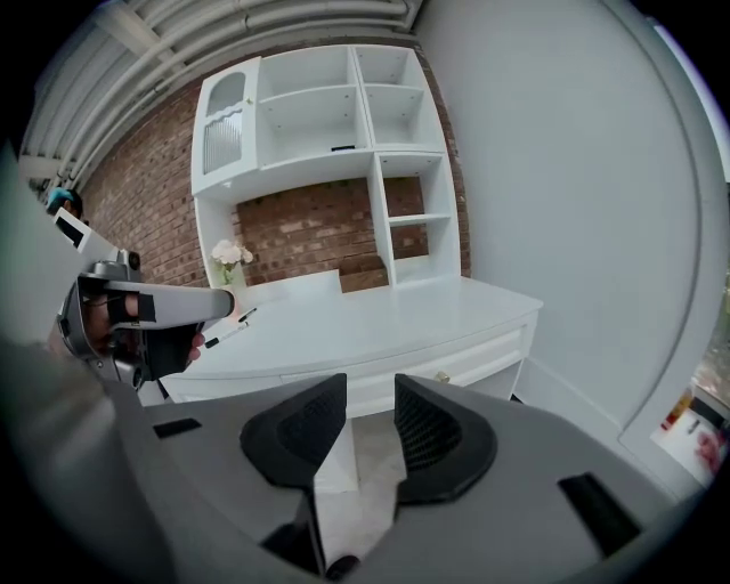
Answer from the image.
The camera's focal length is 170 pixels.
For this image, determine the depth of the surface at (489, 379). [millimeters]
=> The camera is 425 millimeters from the surface at (489, 379).
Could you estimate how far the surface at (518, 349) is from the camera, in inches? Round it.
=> I'd say 14 inches.
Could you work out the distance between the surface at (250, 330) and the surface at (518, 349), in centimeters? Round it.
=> ~75 centimeters
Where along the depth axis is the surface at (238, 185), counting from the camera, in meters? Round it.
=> The depth is 0.52 meters.
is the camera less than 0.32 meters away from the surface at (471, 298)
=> No.
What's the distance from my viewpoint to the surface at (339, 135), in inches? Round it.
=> Estimated at 26 inches.
